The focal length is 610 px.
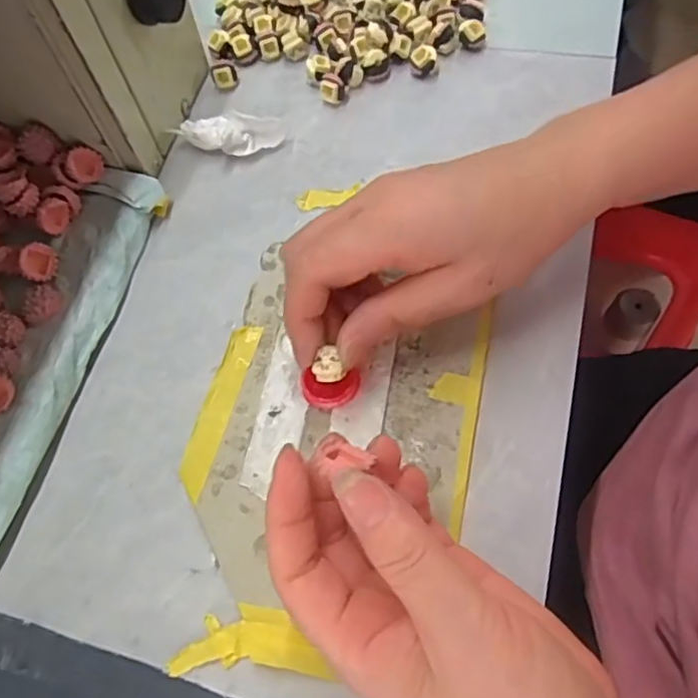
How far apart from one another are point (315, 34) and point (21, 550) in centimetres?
34.4

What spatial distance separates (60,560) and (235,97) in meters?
0.291

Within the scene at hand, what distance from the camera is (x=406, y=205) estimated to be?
0.241 metres

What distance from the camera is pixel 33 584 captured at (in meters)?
0.263

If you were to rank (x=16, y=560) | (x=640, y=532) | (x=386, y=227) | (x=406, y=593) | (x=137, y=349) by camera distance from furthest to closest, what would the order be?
(x=640, y=532), (x=137, y=349), (x=16, y=560), (x=386, y=227), (x=406, y=593)

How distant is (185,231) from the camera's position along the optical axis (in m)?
0.347

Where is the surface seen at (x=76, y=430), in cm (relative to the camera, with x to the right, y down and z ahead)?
(-13.5, 4.0, 29.7)

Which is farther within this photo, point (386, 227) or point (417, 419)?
point (417, 419)

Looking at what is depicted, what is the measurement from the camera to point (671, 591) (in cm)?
32.6

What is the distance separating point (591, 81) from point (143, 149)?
10.49 inches

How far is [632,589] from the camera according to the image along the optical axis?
361 millimetres

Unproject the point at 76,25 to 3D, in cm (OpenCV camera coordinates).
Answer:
(-12.5, -14.8, 28.0)

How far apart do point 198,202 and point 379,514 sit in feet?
0.765

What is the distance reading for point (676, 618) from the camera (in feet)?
1.062

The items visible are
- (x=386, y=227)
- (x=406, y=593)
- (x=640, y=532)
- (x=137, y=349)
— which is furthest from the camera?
(x=640, y=532)

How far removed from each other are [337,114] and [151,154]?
0.376 ft

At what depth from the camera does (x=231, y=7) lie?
41.5cm

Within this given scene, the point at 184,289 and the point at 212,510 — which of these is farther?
the point at 184,289

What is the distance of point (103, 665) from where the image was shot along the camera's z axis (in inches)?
9.69

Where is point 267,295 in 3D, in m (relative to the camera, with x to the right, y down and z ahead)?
(-0.043, -0.028, 0.322)

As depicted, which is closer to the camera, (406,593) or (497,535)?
(406,593)

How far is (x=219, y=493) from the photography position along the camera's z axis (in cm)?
27.4

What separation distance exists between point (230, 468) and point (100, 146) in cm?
19.6
